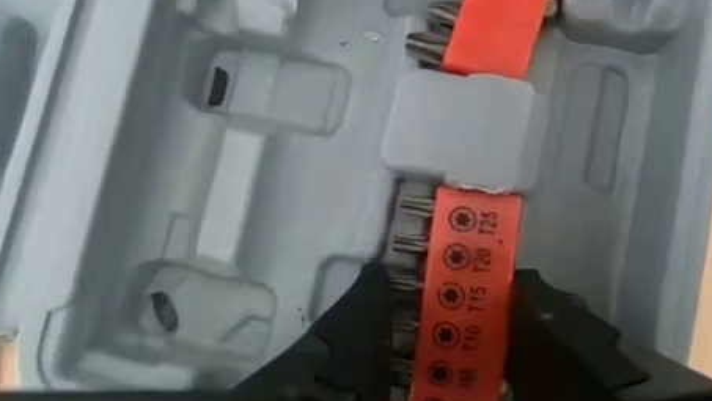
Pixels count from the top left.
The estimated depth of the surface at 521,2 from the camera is 10.7 centimetres.
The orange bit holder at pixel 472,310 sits 10.0 centimetres from the camera.
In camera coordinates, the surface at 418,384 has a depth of 9.7 centimetres.
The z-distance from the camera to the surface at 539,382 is 7.7 centimetres.
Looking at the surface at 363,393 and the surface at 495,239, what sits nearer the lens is the surface at 363,393.
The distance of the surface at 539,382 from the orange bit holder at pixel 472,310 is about 2.5 centimetres.
